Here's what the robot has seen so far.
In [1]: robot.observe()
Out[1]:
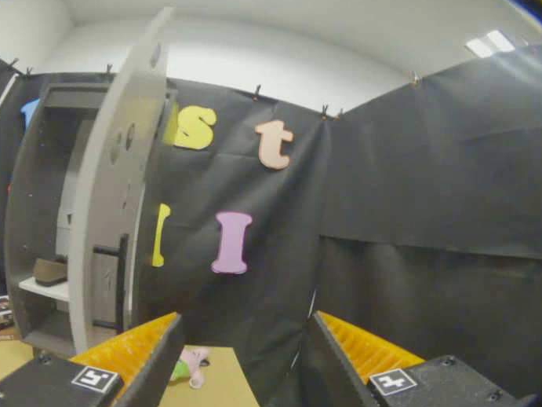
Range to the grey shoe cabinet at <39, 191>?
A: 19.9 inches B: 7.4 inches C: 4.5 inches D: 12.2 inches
A: 19.9 inches
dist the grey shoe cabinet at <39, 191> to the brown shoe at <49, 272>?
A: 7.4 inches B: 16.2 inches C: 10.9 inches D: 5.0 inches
C: 10.9 inches
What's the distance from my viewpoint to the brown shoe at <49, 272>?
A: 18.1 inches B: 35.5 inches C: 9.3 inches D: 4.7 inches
A: 18.1 inches
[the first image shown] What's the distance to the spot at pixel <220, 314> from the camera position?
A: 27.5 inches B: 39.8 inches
B: 39.8 inches
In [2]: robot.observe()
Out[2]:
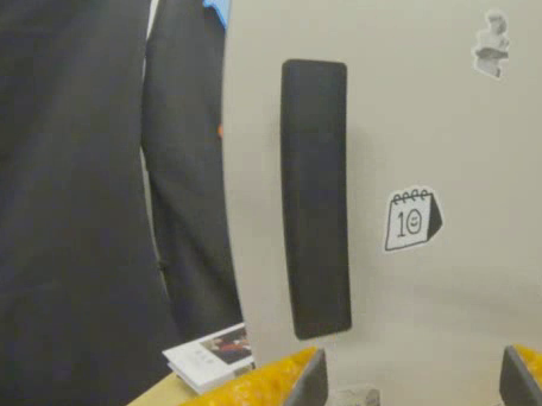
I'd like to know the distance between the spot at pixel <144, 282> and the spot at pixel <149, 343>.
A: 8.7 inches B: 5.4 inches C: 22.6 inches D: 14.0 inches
A: 8.7 inches
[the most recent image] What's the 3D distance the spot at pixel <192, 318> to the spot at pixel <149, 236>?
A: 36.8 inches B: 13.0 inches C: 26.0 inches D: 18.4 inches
B: 13.0 inches
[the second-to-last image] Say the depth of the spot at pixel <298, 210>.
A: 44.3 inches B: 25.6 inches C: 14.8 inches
A: 44.3 inches
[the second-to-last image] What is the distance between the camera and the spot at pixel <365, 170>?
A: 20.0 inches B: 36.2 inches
B: 36.2 inches
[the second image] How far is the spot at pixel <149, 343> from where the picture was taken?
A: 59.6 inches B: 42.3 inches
B: 42.3 inches
